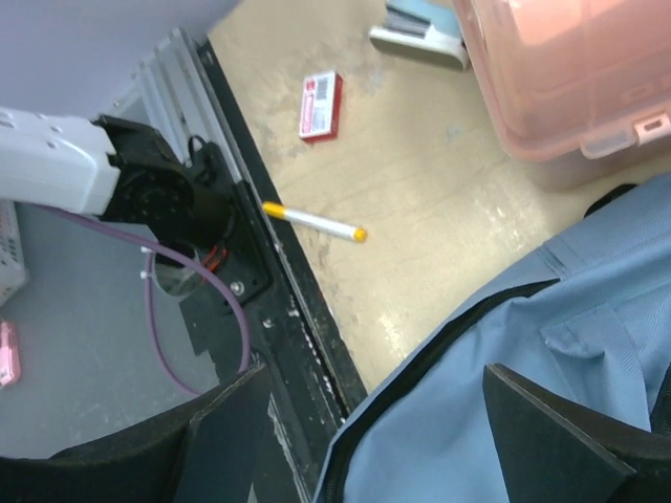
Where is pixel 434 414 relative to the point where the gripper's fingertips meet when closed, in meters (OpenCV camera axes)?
(0.047, 0.062, 0.126)

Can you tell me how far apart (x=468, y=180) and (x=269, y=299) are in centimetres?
22.1

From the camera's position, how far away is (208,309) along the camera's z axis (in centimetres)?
49.0

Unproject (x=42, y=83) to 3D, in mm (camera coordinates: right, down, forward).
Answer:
(-373, -215, 622)

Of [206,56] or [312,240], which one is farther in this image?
[206,56]

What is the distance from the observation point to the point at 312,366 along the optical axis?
0.42m

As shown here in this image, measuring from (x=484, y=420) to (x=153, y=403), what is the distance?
0.37 m

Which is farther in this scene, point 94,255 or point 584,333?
point 94,255

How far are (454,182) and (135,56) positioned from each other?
19.24 inches

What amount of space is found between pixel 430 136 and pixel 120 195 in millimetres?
264

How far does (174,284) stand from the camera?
1.713ft

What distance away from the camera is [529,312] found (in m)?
0.25

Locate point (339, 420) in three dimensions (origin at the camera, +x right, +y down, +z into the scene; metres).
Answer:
(0.004, 0.146, 0.392)

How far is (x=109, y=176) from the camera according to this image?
361mm

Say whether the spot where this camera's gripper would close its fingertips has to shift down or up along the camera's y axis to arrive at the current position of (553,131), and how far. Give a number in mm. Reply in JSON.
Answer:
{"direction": "up", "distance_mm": 102}

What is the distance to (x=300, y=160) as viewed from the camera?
1.581 feet

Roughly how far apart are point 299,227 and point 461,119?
0.615 ft

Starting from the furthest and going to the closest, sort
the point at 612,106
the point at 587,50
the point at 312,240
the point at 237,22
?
the point at 237,22, the point at 312,240, the point at 612,106, the point at 587,50

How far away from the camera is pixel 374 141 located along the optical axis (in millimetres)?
440

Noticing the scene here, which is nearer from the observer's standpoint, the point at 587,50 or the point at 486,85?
the point at 587,50

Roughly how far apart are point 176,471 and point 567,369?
226 mm

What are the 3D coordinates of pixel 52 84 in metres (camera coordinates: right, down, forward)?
(-0.363, -0.216, 0.627)

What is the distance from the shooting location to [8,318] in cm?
67.3

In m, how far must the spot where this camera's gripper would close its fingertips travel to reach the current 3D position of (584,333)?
0.14

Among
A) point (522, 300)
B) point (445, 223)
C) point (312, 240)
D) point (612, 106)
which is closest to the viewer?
point (612, 106)

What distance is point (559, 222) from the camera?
33.5cm

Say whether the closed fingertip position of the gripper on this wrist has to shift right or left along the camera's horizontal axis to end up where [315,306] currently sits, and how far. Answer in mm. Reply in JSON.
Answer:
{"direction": "left", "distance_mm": 31}
